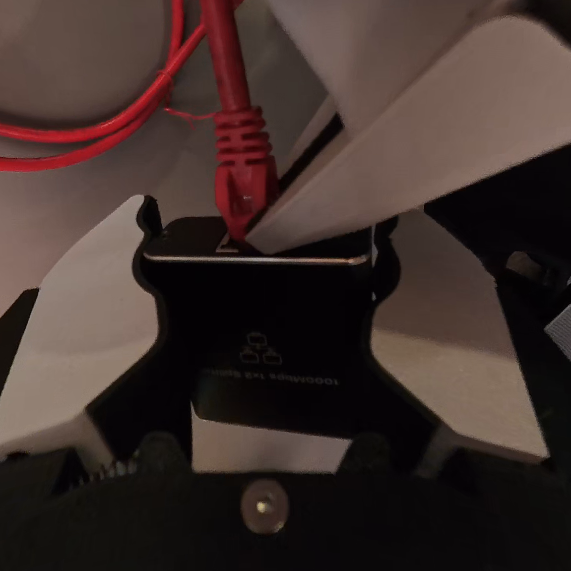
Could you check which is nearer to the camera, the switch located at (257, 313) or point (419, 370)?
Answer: Point (419, 370)
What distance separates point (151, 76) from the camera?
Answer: 18.9 centimeters
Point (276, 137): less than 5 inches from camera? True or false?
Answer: False
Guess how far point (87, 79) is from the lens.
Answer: 17.6 centimeters
